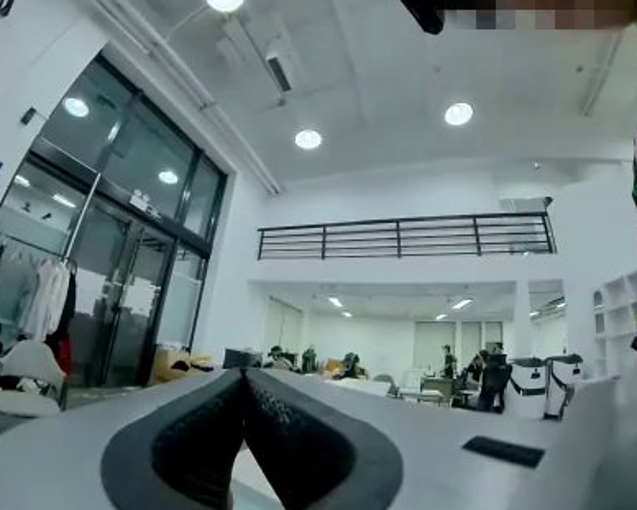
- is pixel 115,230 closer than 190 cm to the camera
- No
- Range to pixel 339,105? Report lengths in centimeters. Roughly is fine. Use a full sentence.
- Looking through the camera, pixel 339,105 is about 523 cm away.
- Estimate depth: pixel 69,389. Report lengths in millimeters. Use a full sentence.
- The range from the camera to pixel 69,389 is 1850 mm.
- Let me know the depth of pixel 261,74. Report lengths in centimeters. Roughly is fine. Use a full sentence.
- The distance from the camera to pixel 261,74 is 375 cm.
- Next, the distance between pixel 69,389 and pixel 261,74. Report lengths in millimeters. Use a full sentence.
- The direct distance between pixel 69,389 and pixel 261,74 works out to 5759 mm.
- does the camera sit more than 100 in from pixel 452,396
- Yes
